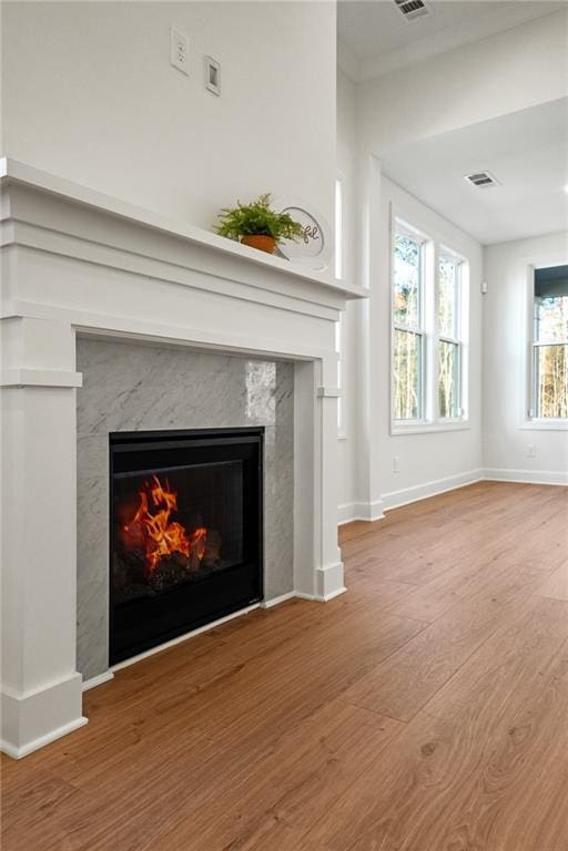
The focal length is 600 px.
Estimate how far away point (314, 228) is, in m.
2.46
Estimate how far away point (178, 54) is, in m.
1.99
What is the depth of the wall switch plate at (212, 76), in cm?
213.3
